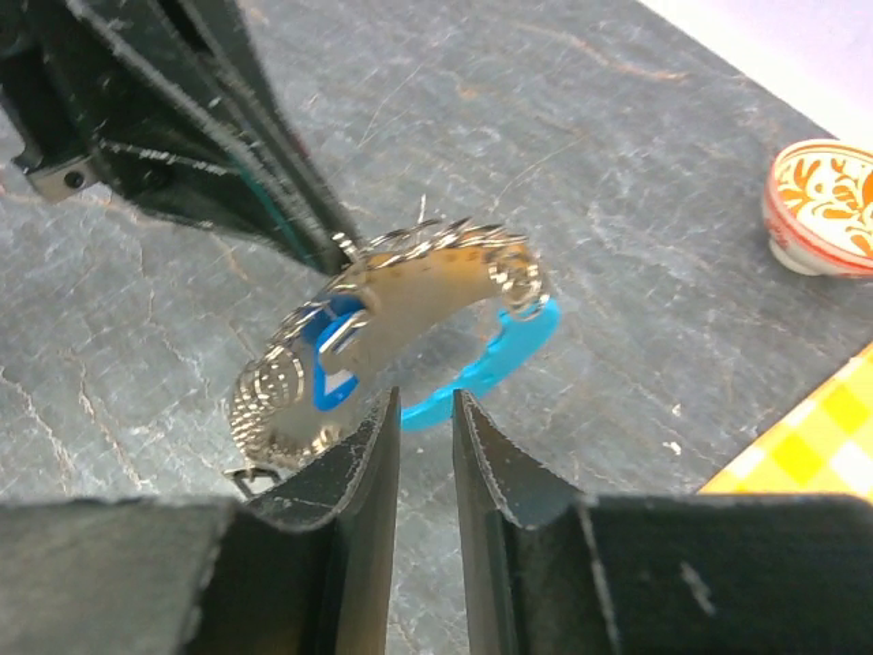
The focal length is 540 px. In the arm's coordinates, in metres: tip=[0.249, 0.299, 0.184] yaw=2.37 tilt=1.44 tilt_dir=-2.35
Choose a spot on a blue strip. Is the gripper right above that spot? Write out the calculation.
Blue strip: pixel (508, 341)
Where the gripper would land: (411, 534)
Error right in the picture ≈ 0.035 m
Error up in the picture ≈ 0.050 m
Picture right, in the arm's axes = (cos(yaw), sin(yaw)) = (cos(2.37), sin(2.37)) = (-0.717, 0.697)
Picture up, in the arm's axes = (-sin(yaw), cos(yaw)) = (-0.697, -0.717)
Move = error right · picture right + error up · picture up = 0.035 · (-0.717, 0.697) + 0.050 · (-0.697, -0.717) = (-0.060, -0.011) m
New position = tip + move = (0.249, 0.299) + (-0.060, -0.011) = (0.189, 0.288) m
Length of the move = √((-0.060)² + (-0.011)²) = 0.061 m
Lined up (within 0.02 m)? 0.061 ≥ 0.02, so no
